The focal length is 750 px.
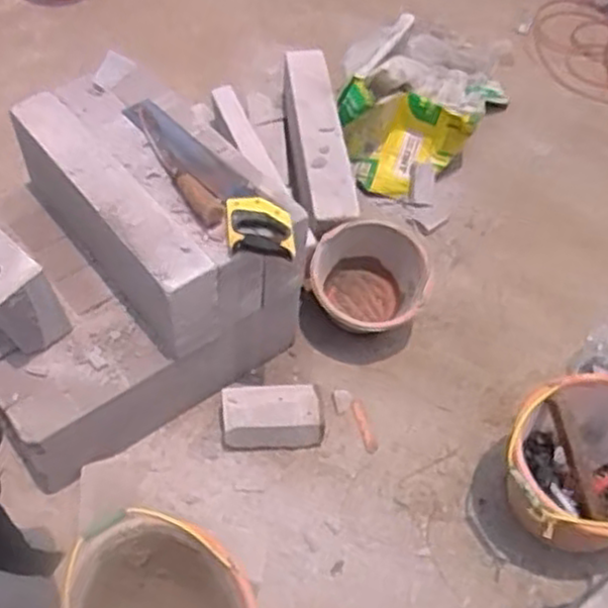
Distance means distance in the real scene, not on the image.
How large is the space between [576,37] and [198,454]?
1.787 m

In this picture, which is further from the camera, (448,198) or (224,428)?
(448,198)

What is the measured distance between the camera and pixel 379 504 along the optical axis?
4.754 ft

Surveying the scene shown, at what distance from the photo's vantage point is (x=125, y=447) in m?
1.429

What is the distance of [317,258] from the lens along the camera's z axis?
161.8 centimetres

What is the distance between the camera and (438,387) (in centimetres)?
162.1

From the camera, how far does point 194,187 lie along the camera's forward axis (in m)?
1.316

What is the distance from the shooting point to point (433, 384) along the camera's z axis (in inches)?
63.91

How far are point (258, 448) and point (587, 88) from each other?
1.540 metres

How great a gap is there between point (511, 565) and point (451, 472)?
0.638 ft

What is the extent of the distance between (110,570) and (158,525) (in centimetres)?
13.8

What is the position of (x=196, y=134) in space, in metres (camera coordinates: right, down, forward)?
(-0.209, -0.327, 1.437)

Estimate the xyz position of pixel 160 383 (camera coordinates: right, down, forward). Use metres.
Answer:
(-0.270, 0.149, 1.375)

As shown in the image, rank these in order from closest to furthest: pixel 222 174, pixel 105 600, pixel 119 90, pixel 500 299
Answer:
pixel 105 600 → pixel 222 174 → pixel 119 90 → pixel 500 299

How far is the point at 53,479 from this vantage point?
1355mm

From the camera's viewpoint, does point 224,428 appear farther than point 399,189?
No

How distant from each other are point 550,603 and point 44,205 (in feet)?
4.007

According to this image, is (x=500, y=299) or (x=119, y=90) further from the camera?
(x=500, y=299)

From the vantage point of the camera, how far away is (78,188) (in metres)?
1.316

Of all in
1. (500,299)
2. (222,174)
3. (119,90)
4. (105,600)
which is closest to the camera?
(105,600)

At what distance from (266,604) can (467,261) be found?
929 millimetres

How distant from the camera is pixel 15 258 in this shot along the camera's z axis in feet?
3.974

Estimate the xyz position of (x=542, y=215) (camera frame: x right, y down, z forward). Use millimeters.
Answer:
(585, -218, 1945)
